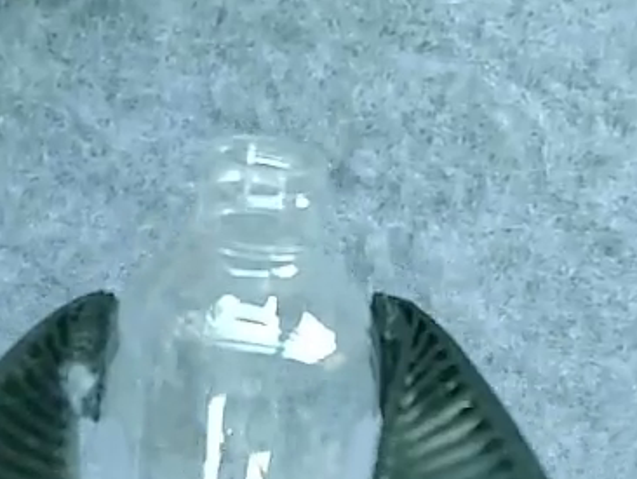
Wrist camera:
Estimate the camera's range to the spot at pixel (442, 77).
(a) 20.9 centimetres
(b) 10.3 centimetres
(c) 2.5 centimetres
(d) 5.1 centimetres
a
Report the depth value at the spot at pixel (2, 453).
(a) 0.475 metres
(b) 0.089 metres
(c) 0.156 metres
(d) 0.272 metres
b
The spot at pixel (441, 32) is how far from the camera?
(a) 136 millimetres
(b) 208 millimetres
b
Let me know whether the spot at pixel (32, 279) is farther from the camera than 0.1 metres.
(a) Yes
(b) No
a
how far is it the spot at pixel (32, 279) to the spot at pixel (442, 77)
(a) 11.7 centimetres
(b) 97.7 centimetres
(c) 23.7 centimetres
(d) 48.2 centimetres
a
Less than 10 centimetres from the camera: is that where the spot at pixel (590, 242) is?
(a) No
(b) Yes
a
